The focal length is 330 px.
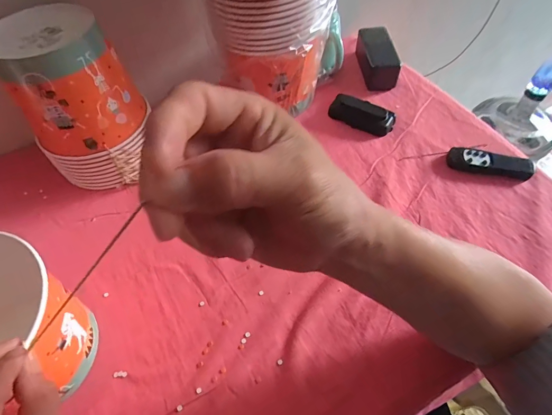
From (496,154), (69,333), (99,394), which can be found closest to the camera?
(69,333)

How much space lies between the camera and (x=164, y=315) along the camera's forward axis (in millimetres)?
396

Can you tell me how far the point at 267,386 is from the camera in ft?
1.155

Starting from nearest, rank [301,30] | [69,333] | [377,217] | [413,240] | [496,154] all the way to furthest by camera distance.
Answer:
[377,217], [413,240], [69,333], [301,30], [496,154]

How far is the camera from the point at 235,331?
0.383 metres

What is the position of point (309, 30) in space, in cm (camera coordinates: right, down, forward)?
(4.4, -23.1, 43.5)

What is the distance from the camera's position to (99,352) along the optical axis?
0.376 m

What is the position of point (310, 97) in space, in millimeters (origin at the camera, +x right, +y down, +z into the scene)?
(59, -190, 574)

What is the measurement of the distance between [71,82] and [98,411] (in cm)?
36.2

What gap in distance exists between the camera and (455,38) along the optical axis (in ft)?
2.470

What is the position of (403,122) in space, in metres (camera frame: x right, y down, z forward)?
(0.213, -0.142, 0.557)

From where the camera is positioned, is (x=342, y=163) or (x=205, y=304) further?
(x=342, y=163)

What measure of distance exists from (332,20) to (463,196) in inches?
14.36

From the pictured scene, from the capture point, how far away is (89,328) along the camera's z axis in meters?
0.366

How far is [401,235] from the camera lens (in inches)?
8.57

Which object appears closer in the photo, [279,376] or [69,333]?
[69,333]

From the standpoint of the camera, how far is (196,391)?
34.8 centimetres

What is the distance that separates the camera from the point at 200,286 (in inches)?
16.30

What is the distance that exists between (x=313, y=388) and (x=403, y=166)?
336 millimetres

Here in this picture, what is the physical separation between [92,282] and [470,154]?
1.828 ft

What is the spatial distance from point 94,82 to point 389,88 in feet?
1.584

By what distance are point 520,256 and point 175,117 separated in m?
0.471

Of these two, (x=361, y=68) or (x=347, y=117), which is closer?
(x=347, y=117)
